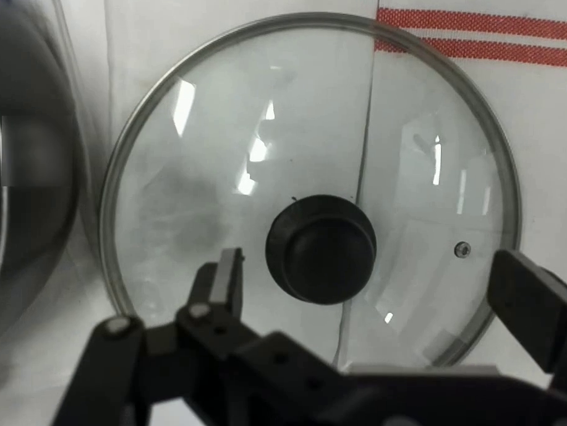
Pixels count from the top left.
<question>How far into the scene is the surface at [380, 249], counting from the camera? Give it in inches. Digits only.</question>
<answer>11.2</answer>
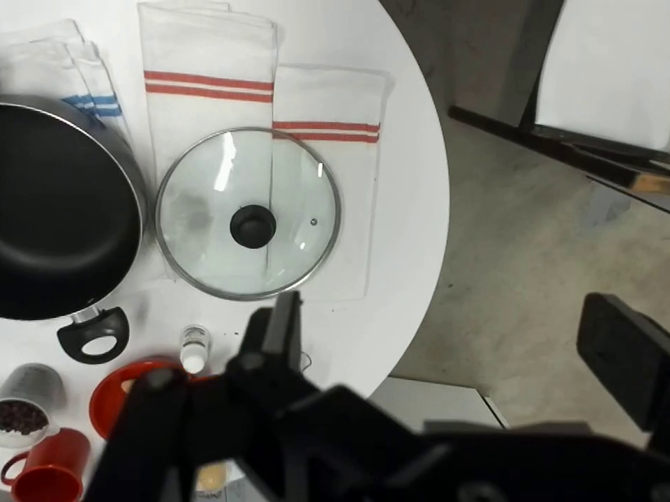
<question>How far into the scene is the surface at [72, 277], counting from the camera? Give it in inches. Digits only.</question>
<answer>26.2</answer>
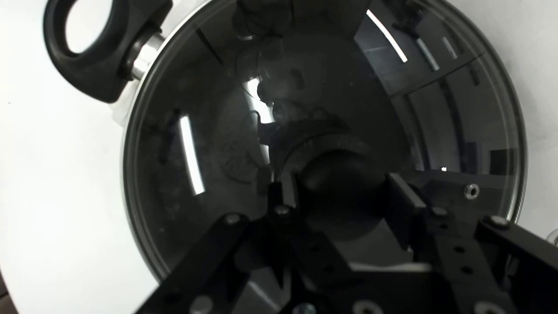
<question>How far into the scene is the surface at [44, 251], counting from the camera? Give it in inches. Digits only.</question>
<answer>13.3</answer>
